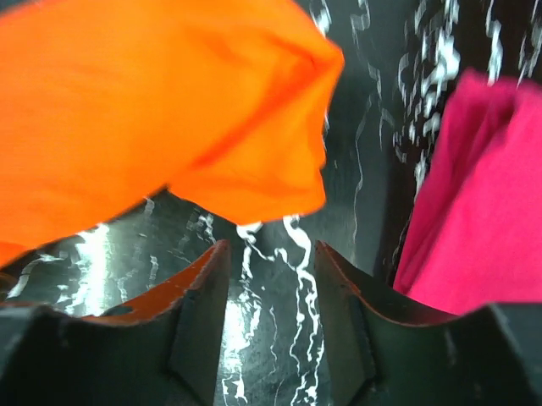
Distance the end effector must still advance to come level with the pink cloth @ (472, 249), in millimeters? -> Still 61 millimeters.
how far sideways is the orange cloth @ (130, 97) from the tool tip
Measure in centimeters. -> Something like 9.4 centimeters left.
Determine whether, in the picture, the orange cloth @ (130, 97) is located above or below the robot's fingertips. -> In the picture, the orange cloth @ (130, 97) is above the robot's fingertips.
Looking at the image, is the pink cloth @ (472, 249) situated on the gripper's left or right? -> Going by the photo, right.
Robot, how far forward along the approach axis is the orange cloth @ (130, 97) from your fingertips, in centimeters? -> About 11.7 centimeters.
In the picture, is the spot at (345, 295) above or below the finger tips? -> The spot at (345, 295) appears below the finger tips in the picture.
